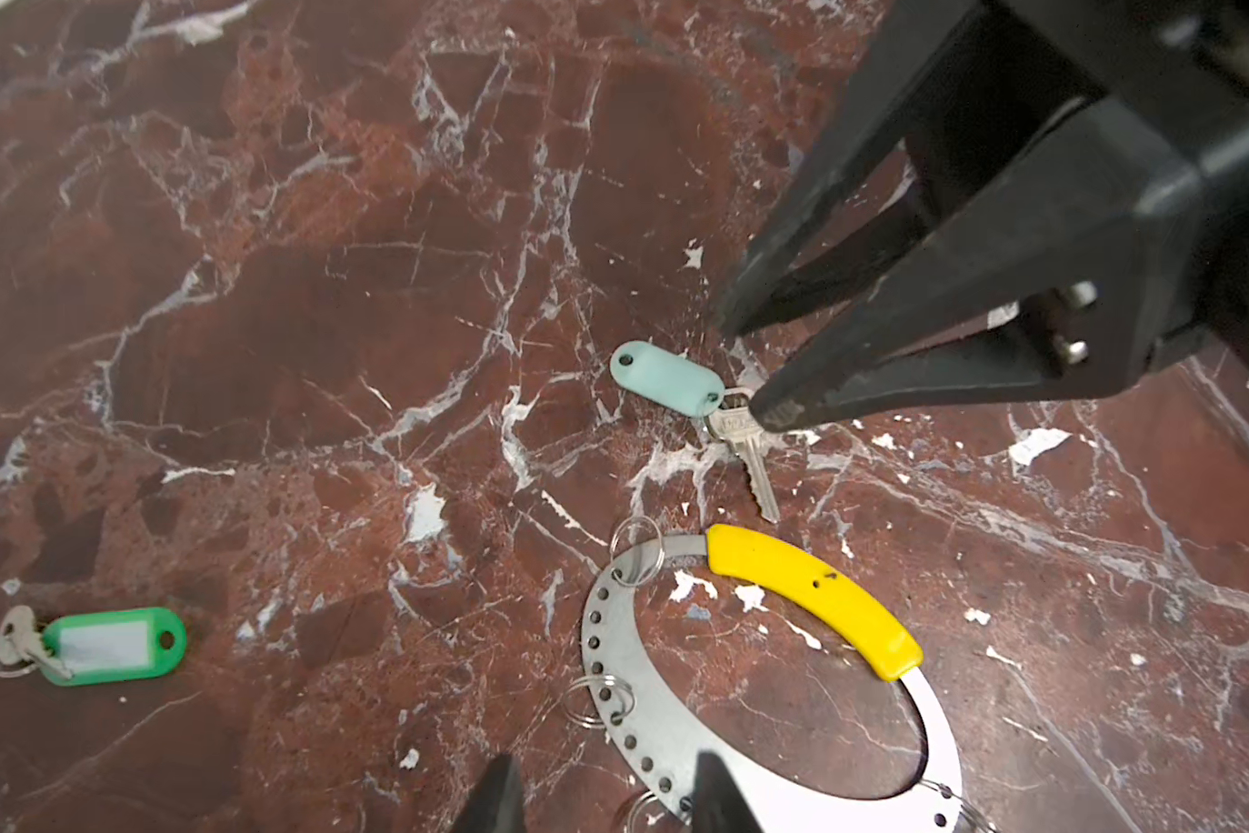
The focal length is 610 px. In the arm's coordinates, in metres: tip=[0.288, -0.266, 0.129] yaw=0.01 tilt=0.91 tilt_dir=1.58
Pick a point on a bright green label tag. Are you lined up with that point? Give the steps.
Bright green label tag: pixel (127, 645)
Where the gripper would land, going straight down: (600, 772)
Error right in the image ≈ -0.161 m
Error up in the image ≈ 0.038 m
Image right, in the arm's axes = (cos(yaw), sin(yaw)) = (cos(0.01), sin(0.01)) = (1.000, 0.010)
Image up, in the arm's axes = (-sin(yaw), cos(yaw)) = (-0.010, 1.000)
Move = error right × image right + error up × image up = -0.161 × (1.000, 0.010) + 0.038 × (-0.010, 1.000) = (-0.161, 0.036) m
New position = tip + move = (0.288, -0.266) + (-0.161, 0.036) = (0.127, -0.230) m
Distance to move = √((-0.161)² + 0.036²) = 0.165 m
Lined up (within 0.02 m)? 0.165 ≥ 0.02, so no
